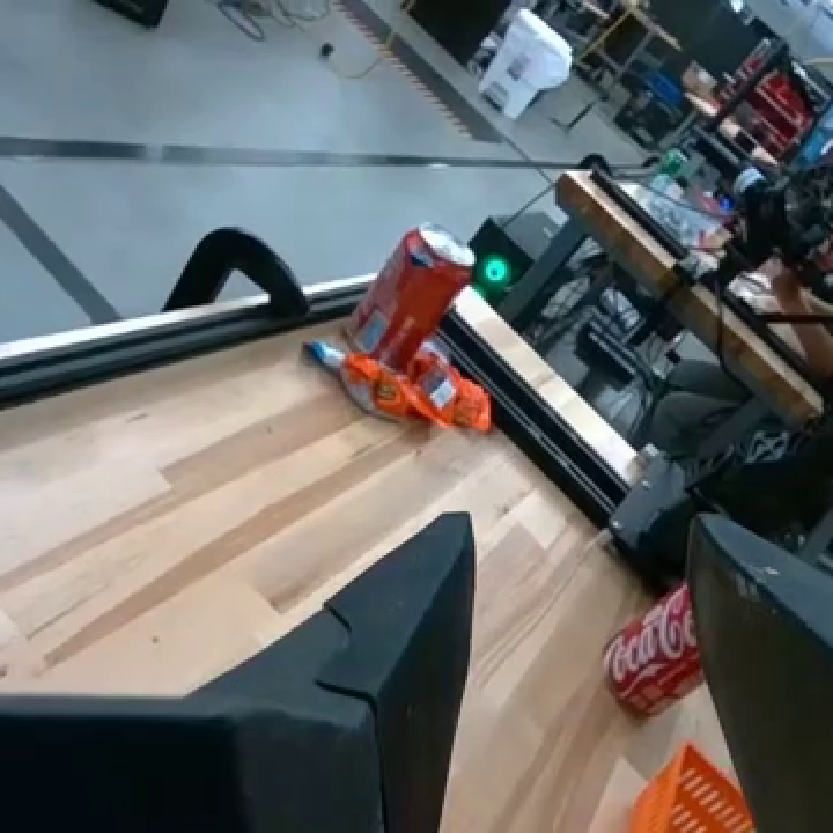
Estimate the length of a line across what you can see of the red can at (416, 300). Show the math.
Real span ≈ 6.1 cm
Edge pixels: (379, 276), (441, 317)
Apparent span = √((441 − 379)² + (317 − 276)²) = 74 px
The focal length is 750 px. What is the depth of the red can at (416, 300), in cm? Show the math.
Distance = focal length × real span / apparent span = 750 × 6.1 / 74 = 61.8 cm
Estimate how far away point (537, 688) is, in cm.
52.1
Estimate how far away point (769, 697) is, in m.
0.08
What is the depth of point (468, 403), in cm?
68.1
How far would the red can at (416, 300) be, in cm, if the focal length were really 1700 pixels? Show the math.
Distance = focal length × real span / apparent span = 1700 × 6.1 / 74 = 140.1 cm
